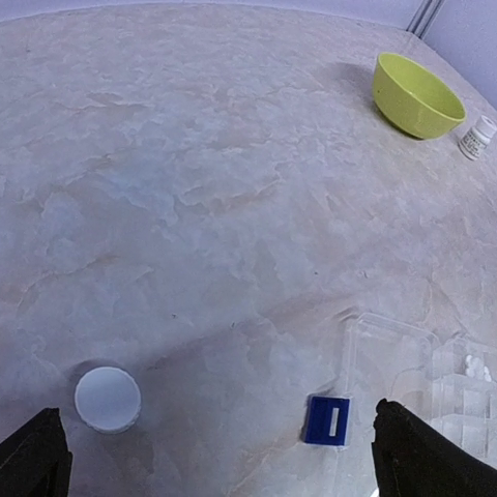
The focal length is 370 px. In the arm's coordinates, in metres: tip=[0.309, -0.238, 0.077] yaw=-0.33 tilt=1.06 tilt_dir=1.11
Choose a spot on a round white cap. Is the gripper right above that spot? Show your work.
Round white cap: pixel (107, 396)
Spot straight below the gripper: (186, 443)
Gap right in the picture ≈ -0.036 m
Gap up in the picture ≈ 0.018 m
Picture right, in the arm's axes = (cos(yaw), sin(yaw)) = (cos(-0.33), sin(-0.33)) = (0.946, -0.324)
Picture up, in the arm's axes = (-sin(yaw), cos(yaw)) = (0.324, 0.946)
Move = gap right × picture right + gap up × picture up = -0.036 × (0.946, -0.324) + 0.018 × (0.324, 0.946) = (-0.028, 0.029) m
Goal = tip + move = (0.309, -0.238) + (-0.028, 0.029) = (0.281, -0.209) m
Length of the move = √((-0.028)² + 0.029²) = 0.040 m
Lined up (within 0.02 m)? 0.040 ≥ 0.02, so no
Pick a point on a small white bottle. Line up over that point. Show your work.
Small white bottle: pixel (475, 140)
Spot straight below the gripper: (186, 443)
Gap right in the picture ≈ 0.317 m
Gap up in the picture ≈ 0.275 m
Picture right, in the arm's axes = (cos(yaw), sin(yaw)) = (cos(-0.33), sin(-0.33)) = (0.946, -0.324)
Picture up, in the arm's axes = (-sin(yaw), cos(yaw)) = (0.324, 0.946)
Move = gap right × picture right + gap up × picture up = 0.317 × (0.946, -0.324) + 0.275 × (0.324, 0.946) = (0.389, 0.157) m
Goal = tip + move = (0.309, -0.238) + (0.389, 0.157) = (0.698, -0.081) m
Length of the move = √(0.389² + 0.157²) = 0.419 m
Lined up before the move (within 0.02 m)? 0.419 ≥ 0.02, so no
